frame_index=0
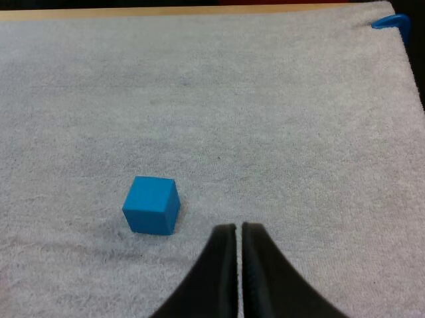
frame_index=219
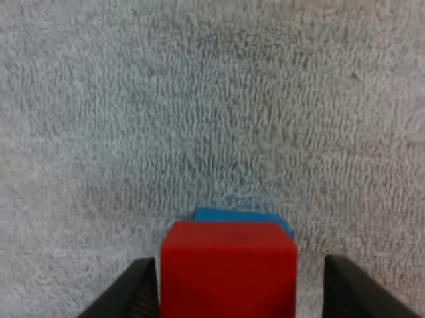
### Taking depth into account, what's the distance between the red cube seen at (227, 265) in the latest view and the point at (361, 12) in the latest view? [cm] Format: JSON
{"answer_cm": 13.4}

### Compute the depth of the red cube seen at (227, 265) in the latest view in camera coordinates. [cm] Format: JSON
{"answer_cm": 10.1}

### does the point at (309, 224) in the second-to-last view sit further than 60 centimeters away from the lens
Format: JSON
{"answer": false}

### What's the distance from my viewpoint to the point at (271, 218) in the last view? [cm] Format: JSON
{"answer_cm": 18.6}

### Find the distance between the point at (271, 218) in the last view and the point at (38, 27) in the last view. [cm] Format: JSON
{"answer_cm": 13.3}

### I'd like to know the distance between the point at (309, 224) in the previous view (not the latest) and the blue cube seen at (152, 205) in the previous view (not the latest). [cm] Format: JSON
{"answer_cm": 14.4}

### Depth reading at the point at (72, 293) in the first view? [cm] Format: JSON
{"answer_cm": 34.4}

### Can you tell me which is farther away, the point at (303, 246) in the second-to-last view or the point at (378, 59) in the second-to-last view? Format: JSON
{"answer": "point at (378, 59) in the second-to-last view"}

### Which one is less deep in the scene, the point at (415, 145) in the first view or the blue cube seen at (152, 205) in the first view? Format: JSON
{"answer": "blue cube seen at (152, 205) in the first view"}

